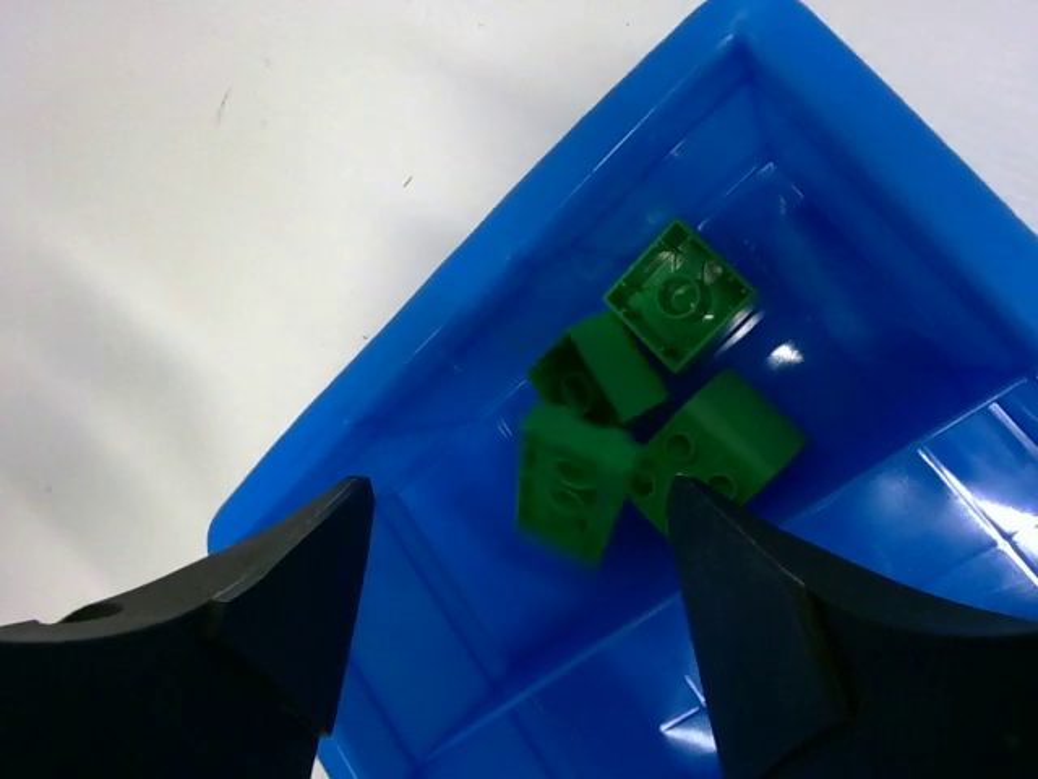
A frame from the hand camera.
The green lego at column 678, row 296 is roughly 3.1 cm across.
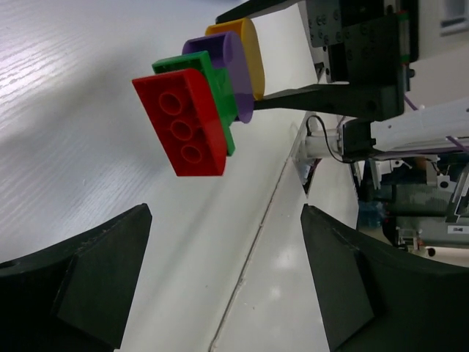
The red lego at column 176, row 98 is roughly 3.6 cm across.
